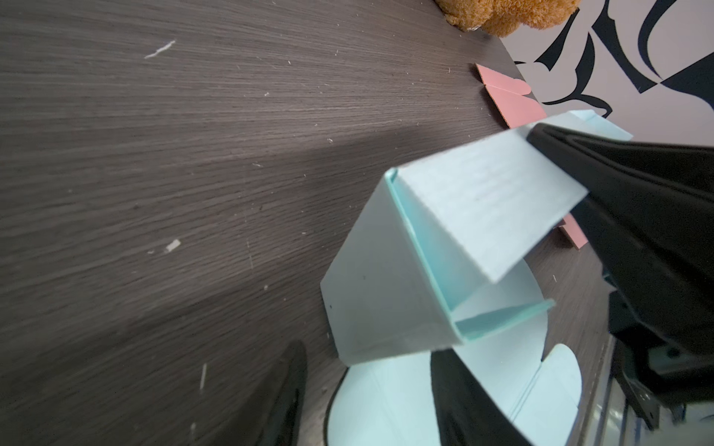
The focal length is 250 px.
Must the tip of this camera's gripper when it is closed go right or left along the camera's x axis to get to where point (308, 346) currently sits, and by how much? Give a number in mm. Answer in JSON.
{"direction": "left", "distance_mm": 31}

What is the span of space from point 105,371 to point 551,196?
175mm

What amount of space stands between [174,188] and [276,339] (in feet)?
0.295

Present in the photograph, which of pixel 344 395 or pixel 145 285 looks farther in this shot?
pixel 344 395

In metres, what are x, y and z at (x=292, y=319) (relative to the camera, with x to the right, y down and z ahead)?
(-0.040, 0.054, 0.136)

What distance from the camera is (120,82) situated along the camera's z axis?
133 millimetres

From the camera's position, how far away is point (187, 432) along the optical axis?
101mm

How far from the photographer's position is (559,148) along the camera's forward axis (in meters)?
0.101

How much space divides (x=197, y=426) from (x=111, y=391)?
3.4 cm

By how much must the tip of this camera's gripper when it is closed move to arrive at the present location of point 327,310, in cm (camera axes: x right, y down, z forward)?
(-2.2, 0.2, 5.0)

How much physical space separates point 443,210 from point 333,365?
114 mm

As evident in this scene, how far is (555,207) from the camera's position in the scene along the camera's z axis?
0.272ft

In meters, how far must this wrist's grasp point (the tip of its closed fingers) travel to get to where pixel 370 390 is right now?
0.067

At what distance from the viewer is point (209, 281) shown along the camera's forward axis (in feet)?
0.401

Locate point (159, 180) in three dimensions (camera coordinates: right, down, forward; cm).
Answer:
(-10.5, -1.5, 12.6)

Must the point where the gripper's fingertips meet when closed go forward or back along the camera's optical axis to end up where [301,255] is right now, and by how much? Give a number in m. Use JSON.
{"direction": "forward", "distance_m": 0.057}

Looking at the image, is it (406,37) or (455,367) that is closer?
(455,367)

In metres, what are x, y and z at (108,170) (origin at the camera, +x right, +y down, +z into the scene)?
(-0.122, -0.019, 0.117)

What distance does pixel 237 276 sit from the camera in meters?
0.129

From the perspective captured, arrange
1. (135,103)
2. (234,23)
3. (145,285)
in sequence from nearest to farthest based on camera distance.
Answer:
(145,285) → (135,103) → (234,23)

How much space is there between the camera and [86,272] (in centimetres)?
10.2

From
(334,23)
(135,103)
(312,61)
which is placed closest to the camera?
(135,103)

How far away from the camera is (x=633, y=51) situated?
483 millimetres

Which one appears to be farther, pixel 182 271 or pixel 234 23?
pixel 234 23

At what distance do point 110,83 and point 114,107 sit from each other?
0.045 feet

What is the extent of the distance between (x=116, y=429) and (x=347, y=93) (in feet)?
0.767

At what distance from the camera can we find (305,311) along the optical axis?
0.463ft
